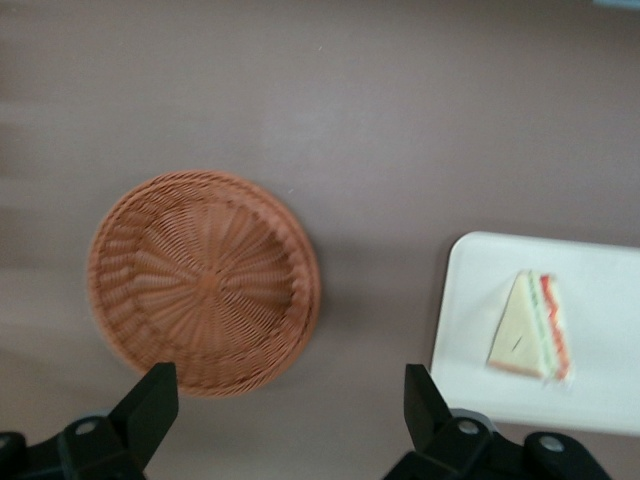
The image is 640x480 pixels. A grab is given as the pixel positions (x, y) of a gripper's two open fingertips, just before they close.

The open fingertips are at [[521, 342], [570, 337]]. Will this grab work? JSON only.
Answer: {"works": true}

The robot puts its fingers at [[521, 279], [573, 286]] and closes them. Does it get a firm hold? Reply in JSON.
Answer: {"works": false, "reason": "misses"}

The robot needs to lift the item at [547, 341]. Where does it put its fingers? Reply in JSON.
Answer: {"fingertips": [[519, 328], [573, 333]]}

